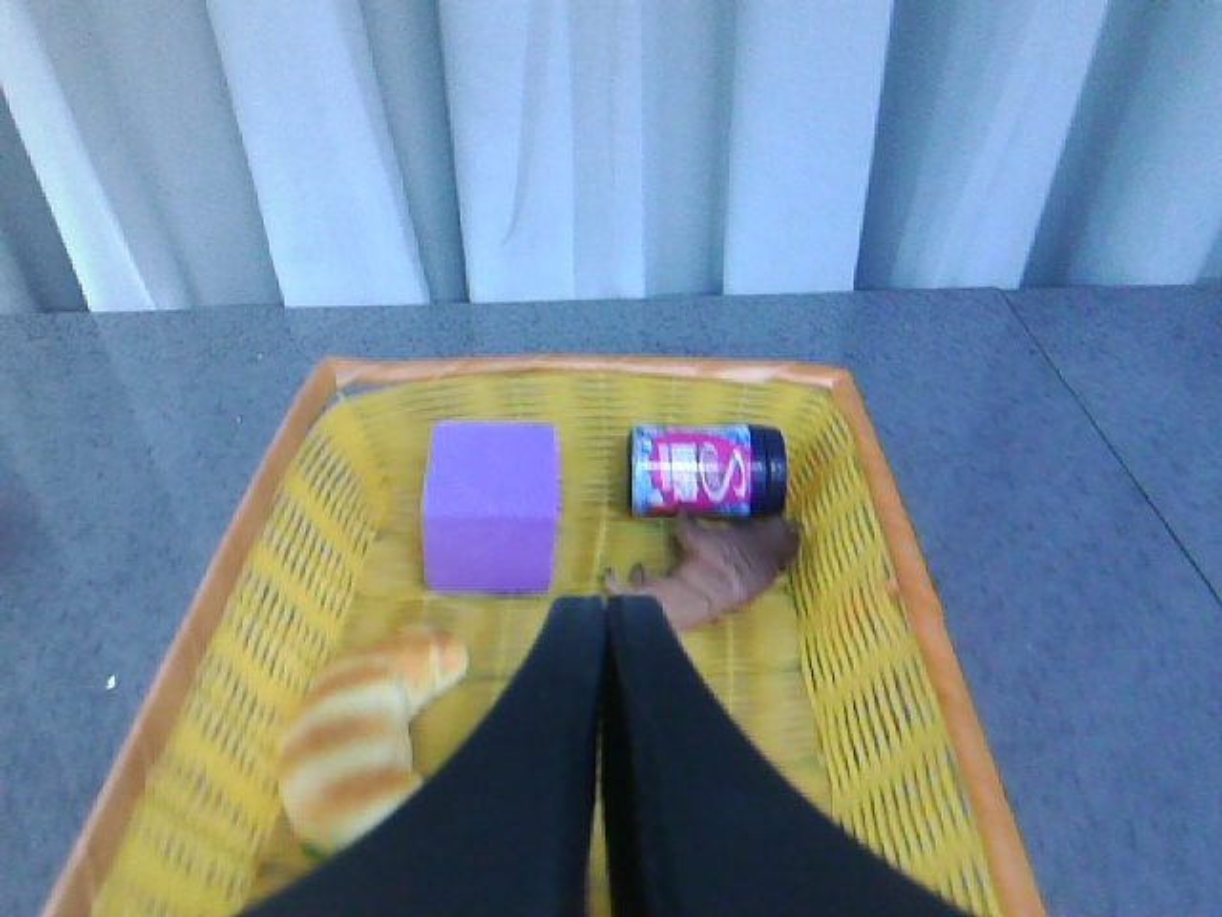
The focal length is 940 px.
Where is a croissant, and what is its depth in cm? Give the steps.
Location: (346, 768)
Opposite edges: (304, 841), (428, 626)
Apparent size = √((428 − 304)² + (841 − 626)²) = 248 px
Actual size ≈ 9.7 cm
Distance from the camera = focal length × actual size ÷ apparent size = 940 × 9.7 ÷ 248 = 36.8 cm
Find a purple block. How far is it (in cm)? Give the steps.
Location: (493, 472)
Opposite edges: (490, 423), (490, 591)
Apparent size = 591 − 423 = 168 px
Actual size ≈ 8.0 cm
Distance from the camera = focal length × actual size ÷ apparent size = 940 × 8.0 ÷ 168 = 44.8 cm
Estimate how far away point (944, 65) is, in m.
0.591
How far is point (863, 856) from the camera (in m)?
0.063
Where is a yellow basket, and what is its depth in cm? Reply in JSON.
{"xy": [837, 673], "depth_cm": 40.3}
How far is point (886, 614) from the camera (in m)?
0.391
